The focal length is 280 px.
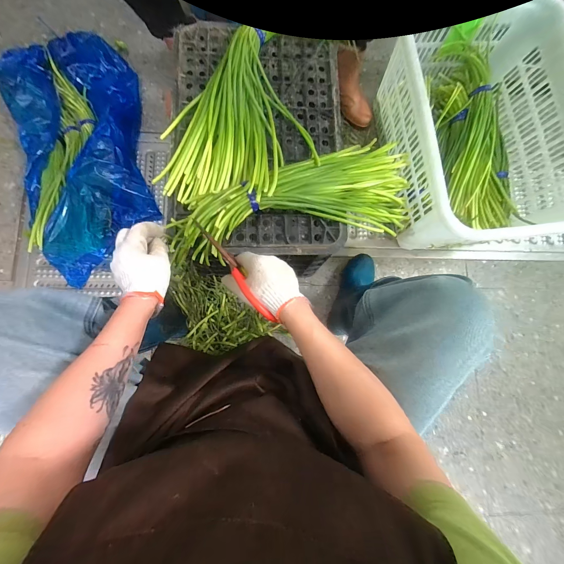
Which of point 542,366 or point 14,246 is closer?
point 14,246

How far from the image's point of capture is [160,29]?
0.689 metres

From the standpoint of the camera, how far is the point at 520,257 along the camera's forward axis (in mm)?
904

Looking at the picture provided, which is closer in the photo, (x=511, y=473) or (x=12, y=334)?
(x=12, y=334)

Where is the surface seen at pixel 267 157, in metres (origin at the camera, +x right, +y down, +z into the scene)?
(-0.026, -0.224, 0.507)

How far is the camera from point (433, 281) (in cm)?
35.6

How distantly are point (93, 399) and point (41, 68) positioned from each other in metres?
0.889

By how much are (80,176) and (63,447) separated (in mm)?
673

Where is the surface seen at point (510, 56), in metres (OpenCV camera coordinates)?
(0.635, -0.625, 0.780)

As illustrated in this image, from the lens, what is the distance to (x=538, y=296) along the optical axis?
2.809 feet

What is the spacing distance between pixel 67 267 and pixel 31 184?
21.9 cm

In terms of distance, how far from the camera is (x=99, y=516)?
0.560 ft

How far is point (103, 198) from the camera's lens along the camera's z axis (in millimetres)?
715

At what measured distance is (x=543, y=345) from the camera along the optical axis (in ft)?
2.749

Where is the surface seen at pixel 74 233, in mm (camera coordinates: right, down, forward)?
(-516, -120, 701)

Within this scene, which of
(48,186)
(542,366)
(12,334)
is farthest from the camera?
(542,366)

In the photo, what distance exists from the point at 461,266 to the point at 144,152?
99.2 centimetres

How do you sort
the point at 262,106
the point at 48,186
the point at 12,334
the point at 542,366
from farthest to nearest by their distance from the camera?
the point at 542,366, the point at 48,186, the point at 262,106, the point at 12,334

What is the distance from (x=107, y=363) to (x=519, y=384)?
1026 millimetres

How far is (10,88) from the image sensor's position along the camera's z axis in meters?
0.718

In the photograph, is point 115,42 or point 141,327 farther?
point 115,42

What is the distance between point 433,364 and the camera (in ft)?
1.081

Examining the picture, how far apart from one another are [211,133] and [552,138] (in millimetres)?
839
